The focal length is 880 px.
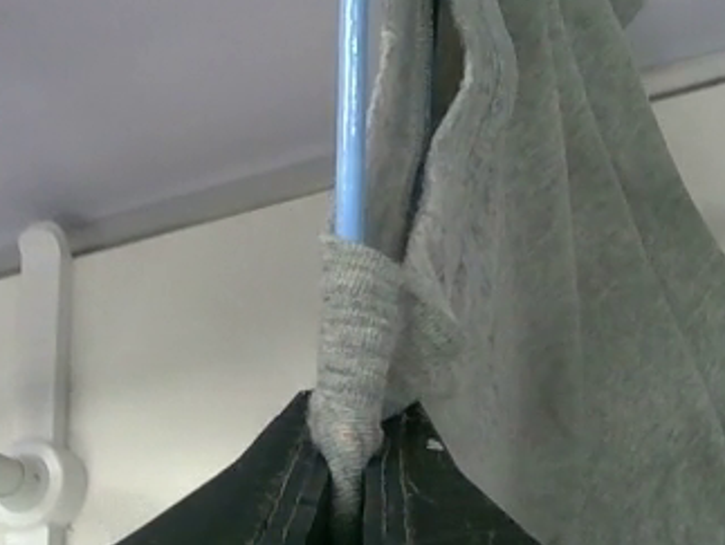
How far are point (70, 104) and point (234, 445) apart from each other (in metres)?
0.237

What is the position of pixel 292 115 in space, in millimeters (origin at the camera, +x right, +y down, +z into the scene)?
(-47, -106, 604)

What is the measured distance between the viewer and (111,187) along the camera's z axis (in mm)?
645

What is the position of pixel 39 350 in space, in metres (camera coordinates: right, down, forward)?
(-0.219, 0.054, 0.598)

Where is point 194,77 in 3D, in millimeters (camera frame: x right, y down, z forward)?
(-104, -120, 552)

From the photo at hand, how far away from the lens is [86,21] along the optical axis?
495 mm

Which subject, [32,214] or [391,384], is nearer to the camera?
[391,384]

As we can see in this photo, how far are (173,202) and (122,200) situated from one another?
0.134ft

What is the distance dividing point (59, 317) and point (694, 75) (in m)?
0.465

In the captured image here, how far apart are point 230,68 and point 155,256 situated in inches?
6.08

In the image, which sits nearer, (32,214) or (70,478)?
(70,478)

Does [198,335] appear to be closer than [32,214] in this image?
Yes

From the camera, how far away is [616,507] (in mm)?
466

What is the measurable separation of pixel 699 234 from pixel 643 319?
0.216 ft

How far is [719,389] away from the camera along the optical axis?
484 millimetres

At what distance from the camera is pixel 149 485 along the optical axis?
1.845ft

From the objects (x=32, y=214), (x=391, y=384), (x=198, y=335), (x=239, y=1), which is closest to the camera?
(x=391, y=384)

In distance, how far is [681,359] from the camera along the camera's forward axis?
1.590 feet

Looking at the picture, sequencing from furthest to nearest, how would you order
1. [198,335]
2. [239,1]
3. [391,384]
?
[198,335], [239,1], [391,384]

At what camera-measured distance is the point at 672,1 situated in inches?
21.94

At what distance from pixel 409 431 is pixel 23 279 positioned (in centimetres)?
56.3

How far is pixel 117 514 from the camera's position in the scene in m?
0.559

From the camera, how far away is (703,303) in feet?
1.652
